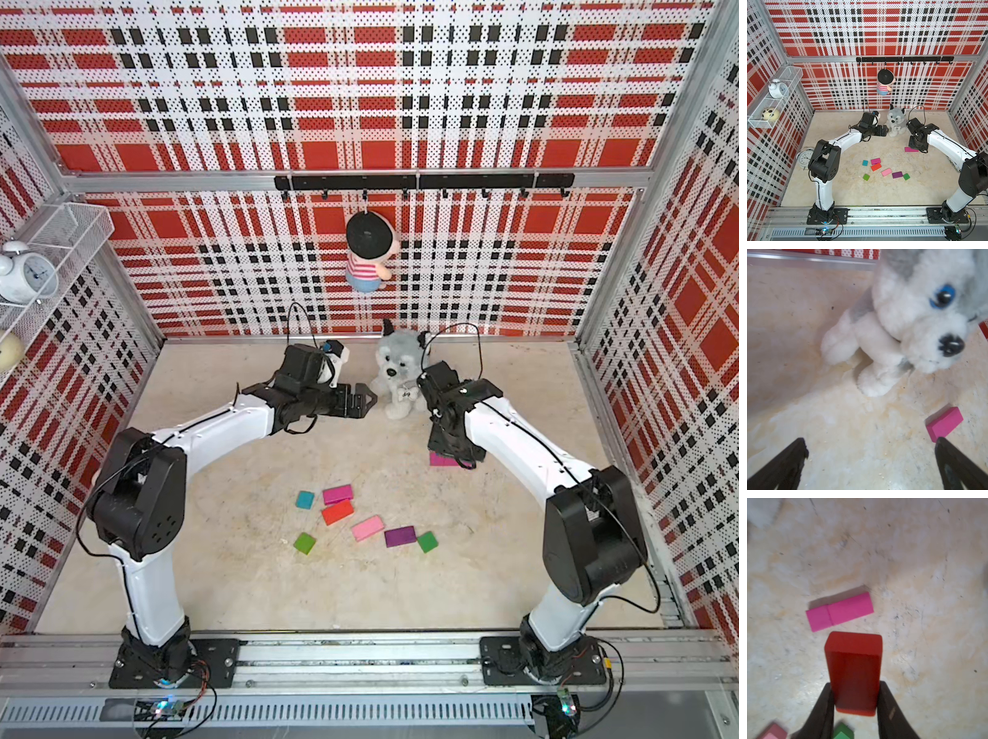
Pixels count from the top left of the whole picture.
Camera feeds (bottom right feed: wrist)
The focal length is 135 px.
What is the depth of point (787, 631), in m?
0.207
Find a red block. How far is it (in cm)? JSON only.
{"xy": [854, 668], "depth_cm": 7.3}
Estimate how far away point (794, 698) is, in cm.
22.0
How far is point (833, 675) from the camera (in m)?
0.078
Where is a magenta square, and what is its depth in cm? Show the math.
Position in the image: (818, 620)
Endpoints: (809, 622), (829, 615)
Size in pixels = √((829 − 809)² + (622 − 615)²) = 21 px
True size ≈ 3.1 cm
Distance from the camera = focal length × true size ÷ size in pixels = 135 × 3.1 ÷ 21 = 19.9 cm
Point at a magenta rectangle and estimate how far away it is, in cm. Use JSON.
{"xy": [851, 610], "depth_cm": 19.1}
